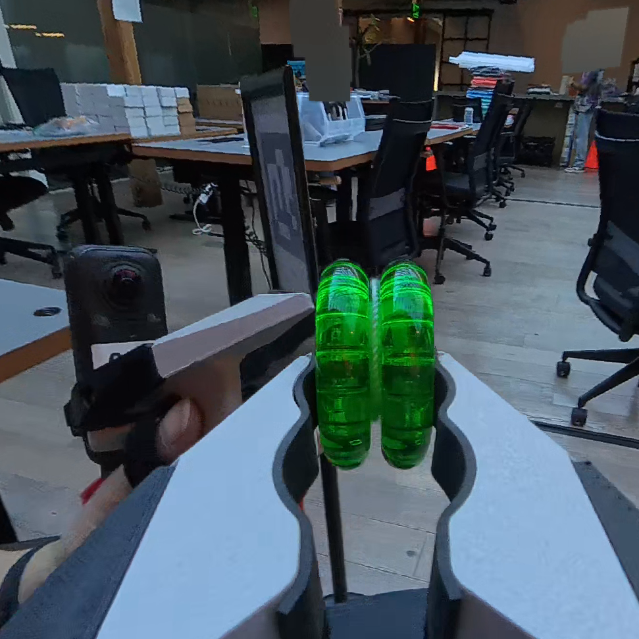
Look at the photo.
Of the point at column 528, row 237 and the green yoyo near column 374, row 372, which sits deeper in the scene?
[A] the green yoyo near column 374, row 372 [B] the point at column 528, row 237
[B]
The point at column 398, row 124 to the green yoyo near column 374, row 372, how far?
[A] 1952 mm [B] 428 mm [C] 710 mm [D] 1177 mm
[A]
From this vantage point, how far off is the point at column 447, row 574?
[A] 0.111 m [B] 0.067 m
[B]
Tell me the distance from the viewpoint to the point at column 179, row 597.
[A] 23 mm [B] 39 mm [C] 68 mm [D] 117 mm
[C]
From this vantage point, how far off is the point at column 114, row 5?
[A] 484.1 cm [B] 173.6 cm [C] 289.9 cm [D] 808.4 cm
[A]
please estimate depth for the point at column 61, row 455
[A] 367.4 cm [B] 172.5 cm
[B]
